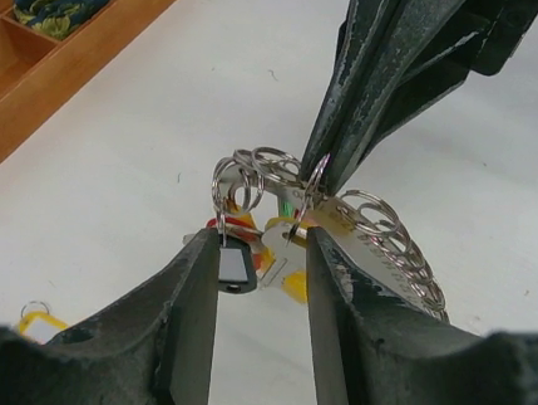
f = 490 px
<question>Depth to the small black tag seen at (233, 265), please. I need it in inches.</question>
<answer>7 in</answer>
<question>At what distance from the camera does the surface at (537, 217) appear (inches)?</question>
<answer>14 in</answer>
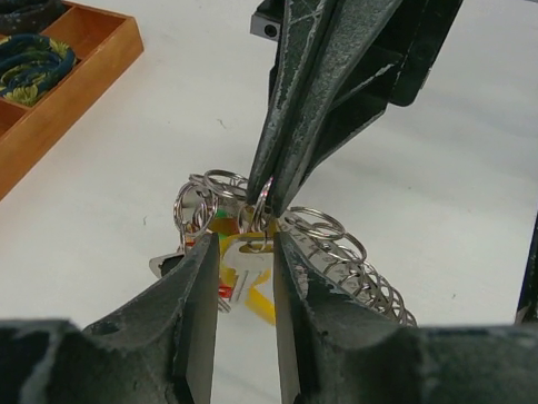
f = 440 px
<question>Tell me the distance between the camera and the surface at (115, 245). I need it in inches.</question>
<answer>15 in</answer>
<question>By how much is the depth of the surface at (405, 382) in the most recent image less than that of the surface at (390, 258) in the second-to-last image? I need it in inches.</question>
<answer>5 in</answer>
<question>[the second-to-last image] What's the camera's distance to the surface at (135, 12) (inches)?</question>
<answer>19 in</answer>
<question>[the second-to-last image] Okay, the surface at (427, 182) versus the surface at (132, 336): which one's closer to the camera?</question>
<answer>the surface at (132, 336)</answer>
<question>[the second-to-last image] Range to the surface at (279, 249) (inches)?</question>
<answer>7 in</answer>
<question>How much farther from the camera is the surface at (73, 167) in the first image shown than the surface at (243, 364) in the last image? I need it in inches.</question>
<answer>4 in</answer>
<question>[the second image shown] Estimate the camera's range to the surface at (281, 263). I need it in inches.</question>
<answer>5 in</answer>
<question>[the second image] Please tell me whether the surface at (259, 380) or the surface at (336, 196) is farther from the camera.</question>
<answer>the surface at (336, 196)</answer>
